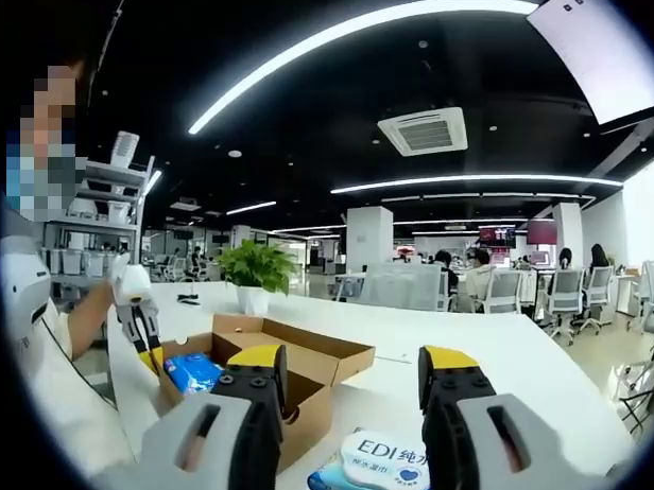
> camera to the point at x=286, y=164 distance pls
Looking through the camera, the point at x=286, y=164 is about 12.1 ft away.
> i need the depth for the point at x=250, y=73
The z-distance from the camera to the point at x=250, y=73 is 5.0 ft.
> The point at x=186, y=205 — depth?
The point at x=186, y=205 appears at a camera distance of 15.6 ft.
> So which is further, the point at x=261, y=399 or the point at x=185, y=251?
Ranking the point at x=261, y=399 and the point at x=185, y=251 by depth, the farther comes out as the point at x=185, y=251.
